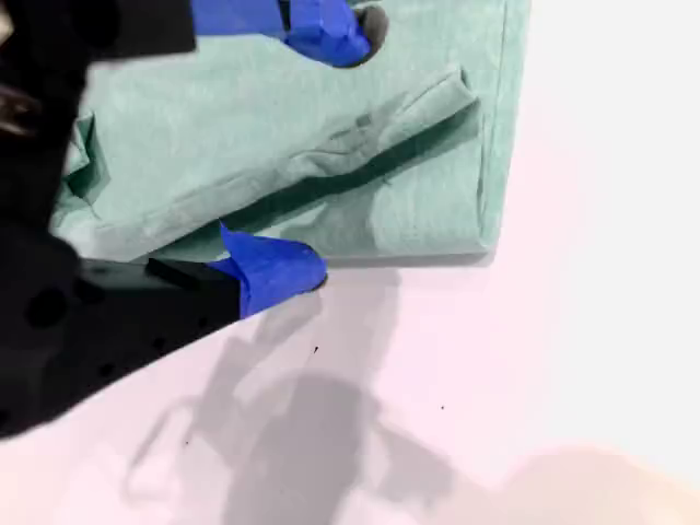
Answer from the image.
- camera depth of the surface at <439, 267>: 0.143 metres
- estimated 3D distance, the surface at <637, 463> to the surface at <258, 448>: 0.113 metres
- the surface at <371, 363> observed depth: 0.147 metres
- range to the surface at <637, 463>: 0.110 metres
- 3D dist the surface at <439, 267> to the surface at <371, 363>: 0.040 metres
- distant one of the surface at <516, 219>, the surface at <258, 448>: the surface at <258, 448>
